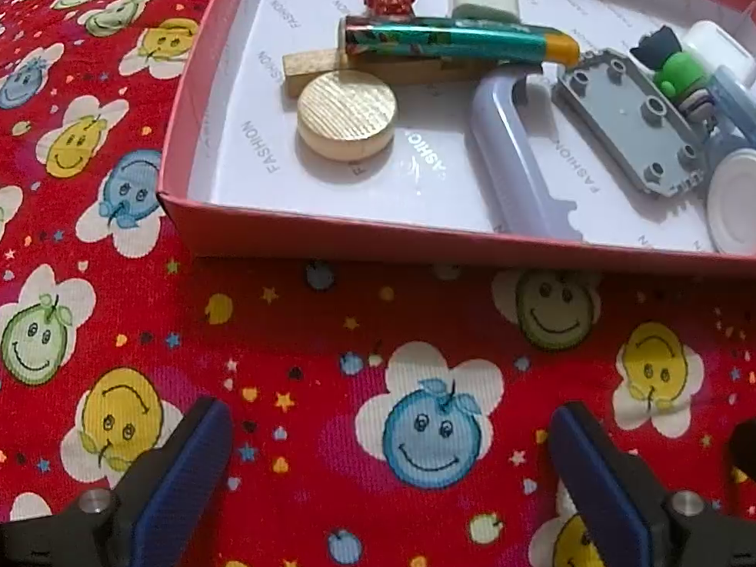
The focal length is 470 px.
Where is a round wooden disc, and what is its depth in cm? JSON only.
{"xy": [346, 125], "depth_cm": 13.3}
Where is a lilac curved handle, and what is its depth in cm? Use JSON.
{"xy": [511, 151], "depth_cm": 12.9}
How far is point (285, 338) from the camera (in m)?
0.124
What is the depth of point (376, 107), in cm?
13.6
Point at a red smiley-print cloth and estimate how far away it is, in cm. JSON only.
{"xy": [430, 444], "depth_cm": 11.6}
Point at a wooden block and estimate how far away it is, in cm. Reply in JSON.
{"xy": [309, 66], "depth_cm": 14.1}
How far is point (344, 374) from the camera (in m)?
0.121
